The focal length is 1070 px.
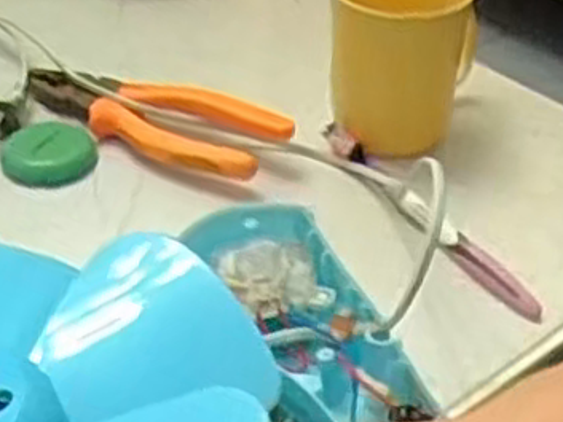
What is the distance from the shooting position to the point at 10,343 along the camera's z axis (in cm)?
36.1

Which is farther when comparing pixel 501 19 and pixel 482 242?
pixel 501 19

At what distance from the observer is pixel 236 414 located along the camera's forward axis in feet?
1.05

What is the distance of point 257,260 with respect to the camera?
505mm

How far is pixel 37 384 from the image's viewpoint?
13.44 inches

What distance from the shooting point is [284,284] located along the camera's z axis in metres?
0.49

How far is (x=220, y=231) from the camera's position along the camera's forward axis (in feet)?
1.75

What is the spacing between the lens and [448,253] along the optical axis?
1.963 feet

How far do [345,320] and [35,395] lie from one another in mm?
162

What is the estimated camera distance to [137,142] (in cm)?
67.0

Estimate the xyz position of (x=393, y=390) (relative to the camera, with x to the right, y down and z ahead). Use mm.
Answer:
(44, 72, 429)

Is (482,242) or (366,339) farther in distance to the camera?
(482,242)

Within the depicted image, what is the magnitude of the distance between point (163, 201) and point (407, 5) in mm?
185

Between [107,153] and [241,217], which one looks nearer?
[241,217]

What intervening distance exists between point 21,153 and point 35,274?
281 mm

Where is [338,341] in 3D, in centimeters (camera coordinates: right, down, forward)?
(2.4, 5.5, 45.0)

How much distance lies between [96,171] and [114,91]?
0.222ft

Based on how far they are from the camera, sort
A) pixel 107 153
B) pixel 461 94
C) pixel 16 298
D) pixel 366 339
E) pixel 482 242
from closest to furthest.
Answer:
pixel 16 298, pixel 366 339, pixel 482 242, pixel 107 153, pixel 461 94

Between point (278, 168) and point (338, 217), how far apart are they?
4.9 cm

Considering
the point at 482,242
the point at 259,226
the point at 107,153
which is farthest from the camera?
the point at 107,153

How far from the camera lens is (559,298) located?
578 millimetres

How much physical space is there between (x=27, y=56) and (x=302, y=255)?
1.060ft

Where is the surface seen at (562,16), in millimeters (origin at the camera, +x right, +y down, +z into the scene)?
(411, -285, 1581)
